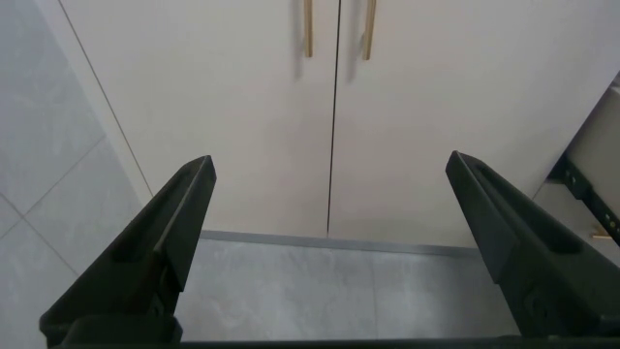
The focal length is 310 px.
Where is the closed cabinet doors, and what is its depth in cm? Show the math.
Pixel: (435, 115)
Edge pixels: (336, 123), (581, 123)
Size in the image = 581 - 336 = 245 px
Physical size: about 41.7 cm
Depth = focal length * physical size / size in the image = 310 * 41.7 / 245 = 52.8 cm
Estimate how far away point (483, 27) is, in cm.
43.3
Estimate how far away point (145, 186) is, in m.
0.698
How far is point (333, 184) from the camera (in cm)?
66.5
